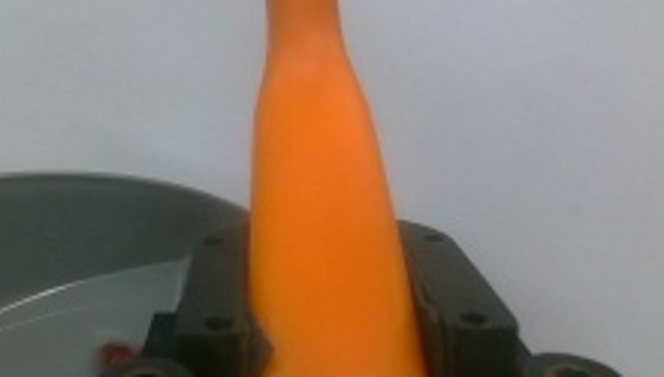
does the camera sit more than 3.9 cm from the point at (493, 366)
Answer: yep
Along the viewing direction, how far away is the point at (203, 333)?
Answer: approximately 7.7 cm
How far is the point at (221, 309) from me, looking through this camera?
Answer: approximately 8.3 cm
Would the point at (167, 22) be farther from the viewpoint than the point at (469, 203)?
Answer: yep
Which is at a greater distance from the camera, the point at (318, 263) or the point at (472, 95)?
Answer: the point at (472, 95)
